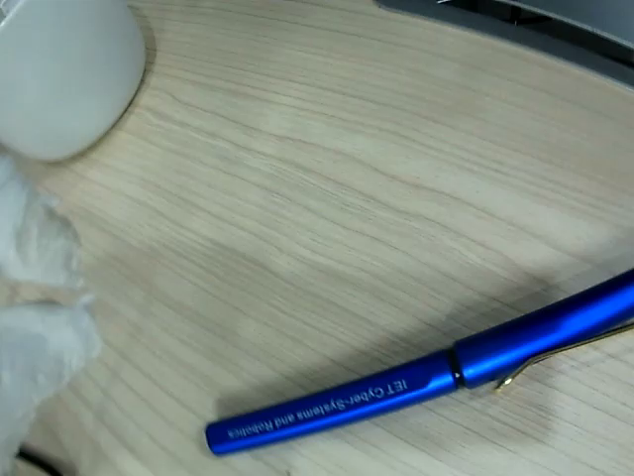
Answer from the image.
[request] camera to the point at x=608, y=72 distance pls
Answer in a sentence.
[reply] Judging by eye, the point at x=608, y=72 is 6.7 inches from the camera.
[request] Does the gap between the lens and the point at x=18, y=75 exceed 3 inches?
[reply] Yes
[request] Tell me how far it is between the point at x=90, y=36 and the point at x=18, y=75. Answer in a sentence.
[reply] The estimated distance from the point at x=18, y=75 to the point at x=90, y=36 is 1.3 inches.
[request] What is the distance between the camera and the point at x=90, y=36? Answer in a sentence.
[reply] Seen from the camera, the point at x=90, y=36 lies at a depth of 7.1 inches.
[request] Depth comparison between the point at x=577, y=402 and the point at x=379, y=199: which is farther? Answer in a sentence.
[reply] Of the point at x=577, y=402 and the point at x=379, y=199, the one with the larger depth is the point at x=379, y=199.
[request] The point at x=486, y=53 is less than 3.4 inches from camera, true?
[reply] No
